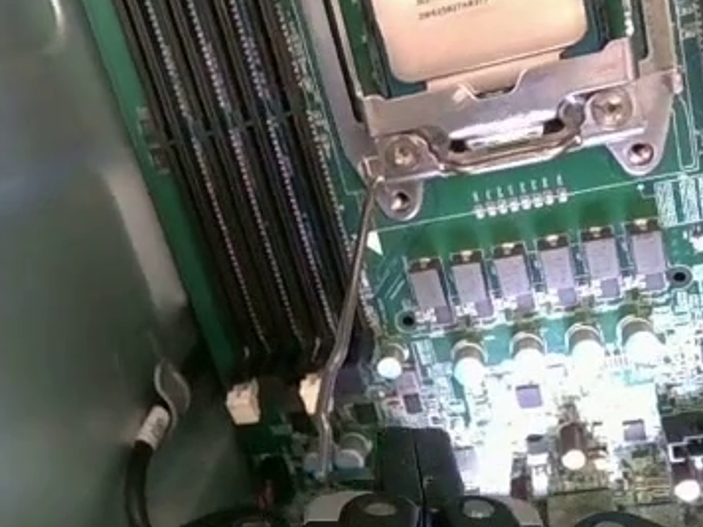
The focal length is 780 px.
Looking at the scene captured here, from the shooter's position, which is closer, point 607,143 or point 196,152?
point 607,143

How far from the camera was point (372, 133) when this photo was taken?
176 mm

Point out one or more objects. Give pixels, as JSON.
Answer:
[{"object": "thin wire socket lever", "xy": [354, 285]}]

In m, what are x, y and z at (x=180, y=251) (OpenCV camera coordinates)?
(-0.045, -0.003, 0.204)

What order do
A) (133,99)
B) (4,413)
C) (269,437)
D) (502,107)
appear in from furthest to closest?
1. (269,437)
2. (133,99)
3. (502,107)
4. (4,413)

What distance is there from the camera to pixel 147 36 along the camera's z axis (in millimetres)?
179

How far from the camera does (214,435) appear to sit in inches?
8.47

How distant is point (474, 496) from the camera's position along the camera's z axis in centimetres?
11.7

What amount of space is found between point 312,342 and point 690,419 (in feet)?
0.317

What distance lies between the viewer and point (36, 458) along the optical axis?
0.503ft

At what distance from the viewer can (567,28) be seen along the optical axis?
158 millimetres

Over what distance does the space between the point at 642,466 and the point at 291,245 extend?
10.9cm

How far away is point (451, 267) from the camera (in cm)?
18.5

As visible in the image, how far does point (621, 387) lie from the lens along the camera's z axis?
0.197 meters

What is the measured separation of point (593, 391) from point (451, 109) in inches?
3.26

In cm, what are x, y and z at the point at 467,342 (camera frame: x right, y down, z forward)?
(2.9, 2.0, 19.9)

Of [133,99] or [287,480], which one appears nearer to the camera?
[133,99]

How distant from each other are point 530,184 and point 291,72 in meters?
0.061
